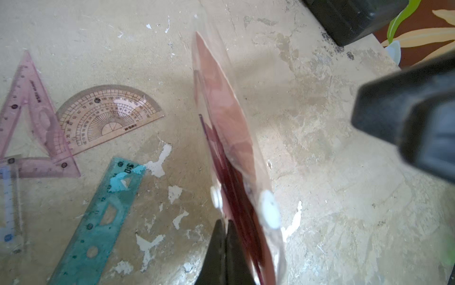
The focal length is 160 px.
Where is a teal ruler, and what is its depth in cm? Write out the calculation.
Location: (79, 268)
Endpoints: (82, 218), (117, 235)
Apparent span = √((117 - 82)² + (235 - 218)²) = 39 px
Actual span ≈ 3.1 cm
Depth = focal length × actual span / apparent span = 160 × 3.1 / 39 = 12.7 cm
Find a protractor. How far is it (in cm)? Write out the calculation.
Location: (106, 111)
Endpoints: (97, 86), (118, 136)
Apparent span = √((118 - 97)² + (136 - 86)²) = 54 px
Actual span ≈ 5.6 cm
Depth = focal length × actual span / apparent span = 160 × 5.6 / 54 = 16.6 cm
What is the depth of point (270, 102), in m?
0.223
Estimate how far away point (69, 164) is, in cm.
13.6
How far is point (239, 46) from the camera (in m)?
0.240
